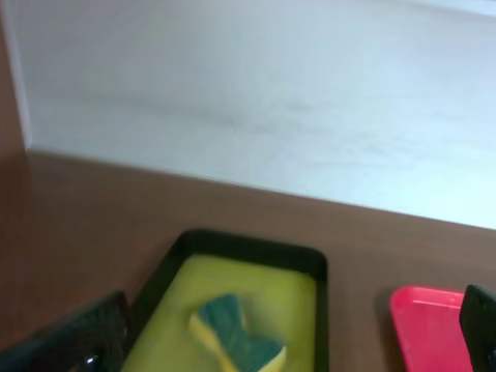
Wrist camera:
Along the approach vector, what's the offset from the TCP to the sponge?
127 mm

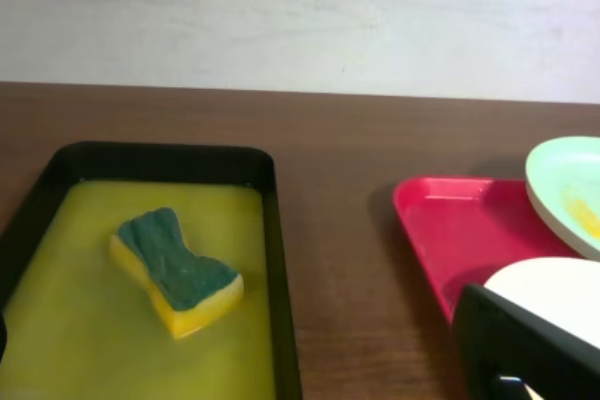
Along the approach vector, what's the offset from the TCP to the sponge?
142 mm

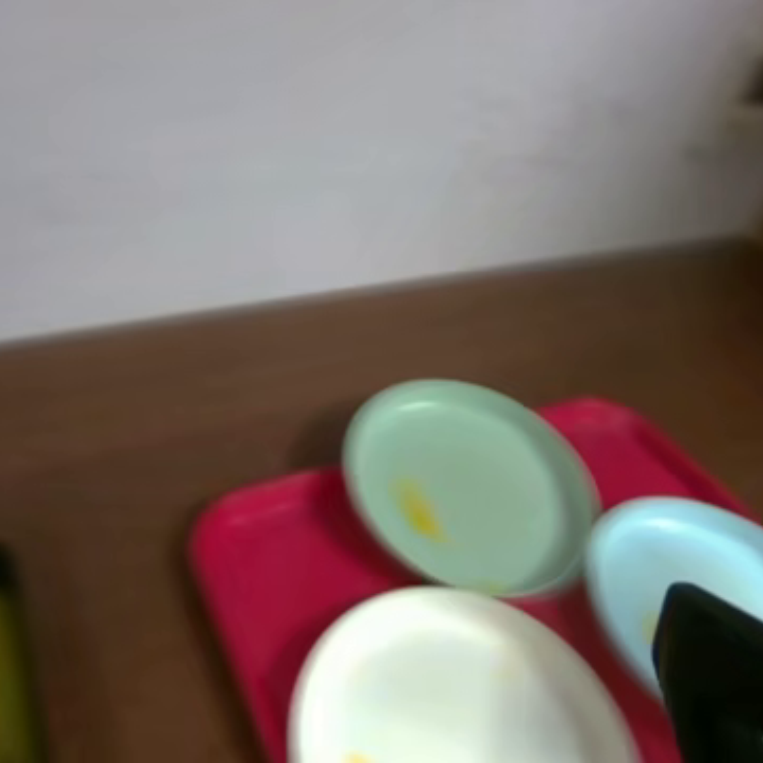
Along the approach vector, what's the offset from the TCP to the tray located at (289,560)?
289 mm

